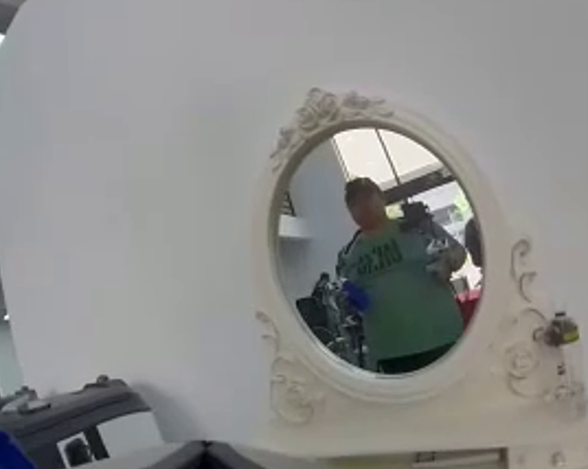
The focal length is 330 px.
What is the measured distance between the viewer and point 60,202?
123.5cm

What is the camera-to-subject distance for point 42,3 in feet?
4.819

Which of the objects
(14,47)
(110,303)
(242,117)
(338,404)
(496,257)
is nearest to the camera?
(496,257)

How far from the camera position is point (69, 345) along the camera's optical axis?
120.5 centimetres

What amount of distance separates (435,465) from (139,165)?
1132 mm

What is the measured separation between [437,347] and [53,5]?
7.598 feet

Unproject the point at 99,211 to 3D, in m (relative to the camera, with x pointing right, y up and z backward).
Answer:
(-0.708, 0.103, -1.096)

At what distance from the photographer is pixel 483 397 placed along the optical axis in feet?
1.888

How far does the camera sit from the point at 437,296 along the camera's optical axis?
0.656m

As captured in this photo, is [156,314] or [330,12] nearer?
[330,12]

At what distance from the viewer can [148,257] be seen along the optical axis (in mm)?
970

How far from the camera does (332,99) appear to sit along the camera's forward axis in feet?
2.304

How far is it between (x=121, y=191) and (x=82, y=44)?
2.630ft

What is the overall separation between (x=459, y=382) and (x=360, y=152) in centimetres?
50.0

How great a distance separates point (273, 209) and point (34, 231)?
138.5 centimetres

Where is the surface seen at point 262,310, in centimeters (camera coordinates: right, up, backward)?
(-7.1, -17.7, -76.8)

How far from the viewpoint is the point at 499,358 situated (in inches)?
22.46

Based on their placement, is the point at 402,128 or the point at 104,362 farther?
the point at 104,362

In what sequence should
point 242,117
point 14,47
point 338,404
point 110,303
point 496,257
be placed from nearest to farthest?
point 496,257
point 338,404
point 242,117
point 110,303
point 14,47

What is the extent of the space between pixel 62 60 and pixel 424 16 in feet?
5.046

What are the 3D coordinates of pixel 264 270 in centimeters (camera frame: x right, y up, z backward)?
(-6.7, -8.3, -77.0)

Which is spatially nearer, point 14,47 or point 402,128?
point 402,128

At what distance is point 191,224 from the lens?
89.5 centimetres
